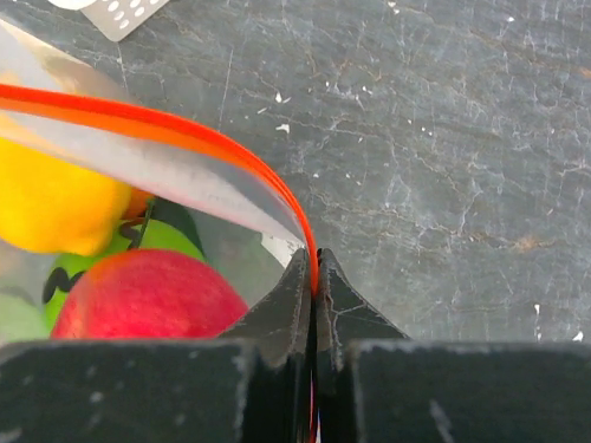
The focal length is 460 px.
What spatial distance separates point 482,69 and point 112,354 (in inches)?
16.59

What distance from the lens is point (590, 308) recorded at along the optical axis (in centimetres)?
39.6

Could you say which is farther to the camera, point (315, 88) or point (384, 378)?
point (315, 88)

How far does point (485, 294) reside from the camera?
38.7cm

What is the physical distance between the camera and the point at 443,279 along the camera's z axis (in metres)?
0.384

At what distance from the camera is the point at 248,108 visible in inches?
14.55

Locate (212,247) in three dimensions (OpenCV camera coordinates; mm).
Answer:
(-64, 20, 363)

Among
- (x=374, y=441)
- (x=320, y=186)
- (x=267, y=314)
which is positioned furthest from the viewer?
(x=320, y=186)

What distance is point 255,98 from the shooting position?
0.370m

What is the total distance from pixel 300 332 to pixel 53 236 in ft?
0.491

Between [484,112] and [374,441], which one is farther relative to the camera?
[484,112]

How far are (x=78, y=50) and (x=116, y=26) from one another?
44 mm

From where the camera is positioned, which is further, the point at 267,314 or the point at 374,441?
the point at 267,314

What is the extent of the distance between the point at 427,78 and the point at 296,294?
33.2cm

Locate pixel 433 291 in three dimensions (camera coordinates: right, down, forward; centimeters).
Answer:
(11.5, 5.8, 38.3)

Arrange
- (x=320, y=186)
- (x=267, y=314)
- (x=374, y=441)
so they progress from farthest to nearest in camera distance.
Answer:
(x=320, y=186) → (x=267, y=314) → (x=374, y=441)

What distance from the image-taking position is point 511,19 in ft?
1.288

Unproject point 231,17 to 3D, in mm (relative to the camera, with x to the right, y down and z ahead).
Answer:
(-52, -166, 369)

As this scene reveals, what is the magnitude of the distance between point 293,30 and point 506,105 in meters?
0.196

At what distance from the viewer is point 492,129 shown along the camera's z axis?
38.9cm

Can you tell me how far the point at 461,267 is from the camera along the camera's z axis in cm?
38.5

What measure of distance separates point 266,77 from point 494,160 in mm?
207

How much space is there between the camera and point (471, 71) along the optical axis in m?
0.388
